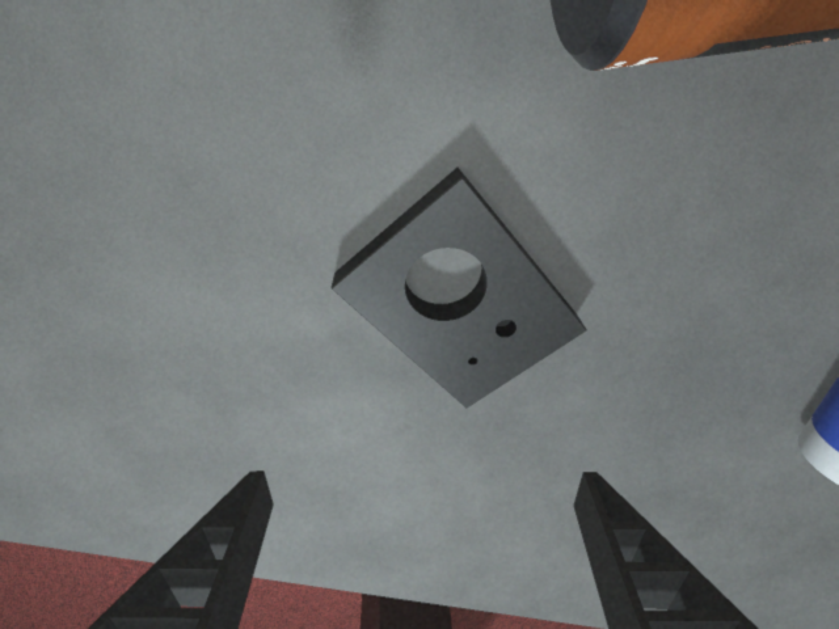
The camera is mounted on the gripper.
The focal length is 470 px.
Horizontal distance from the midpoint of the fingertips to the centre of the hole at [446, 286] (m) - 0.022 m
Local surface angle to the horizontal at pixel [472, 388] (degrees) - 0°
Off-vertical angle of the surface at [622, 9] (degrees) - 32°
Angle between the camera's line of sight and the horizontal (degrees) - 58°
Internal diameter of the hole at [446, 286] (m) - 0.032 m
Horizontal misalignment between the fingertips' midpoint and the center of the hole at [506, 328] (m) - 0.038 m
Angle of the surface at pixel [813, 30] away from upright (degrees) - 28°
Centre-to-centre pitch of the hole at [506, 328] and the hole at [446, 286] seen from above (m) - 0.032 m
